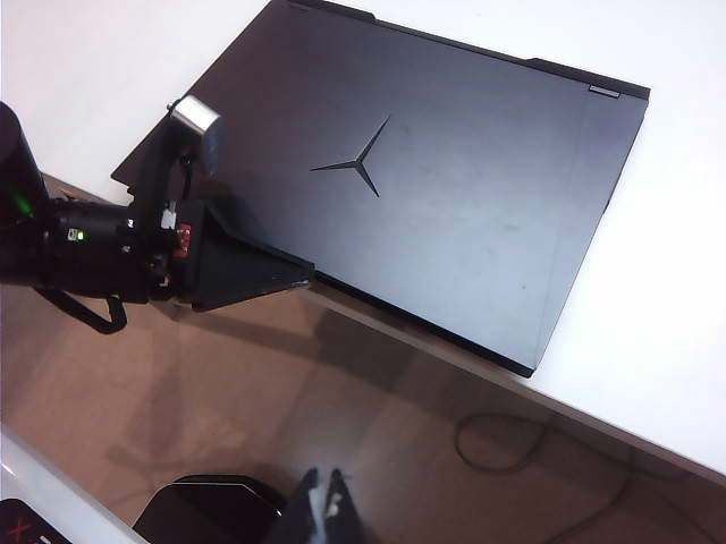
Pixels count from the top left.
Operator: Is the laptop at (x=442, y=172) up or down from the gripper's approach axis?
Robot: Down.
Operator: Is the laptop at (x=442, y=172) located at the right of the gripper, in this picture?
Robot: Yes.
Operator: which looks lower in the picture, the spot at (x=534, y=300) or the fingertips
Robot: The fingertips.
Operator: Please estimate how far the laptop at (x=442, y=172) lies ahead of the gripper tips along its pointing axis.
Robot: About 0.324 m.
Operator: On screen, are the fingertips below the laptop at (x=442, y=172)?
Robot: Yes.
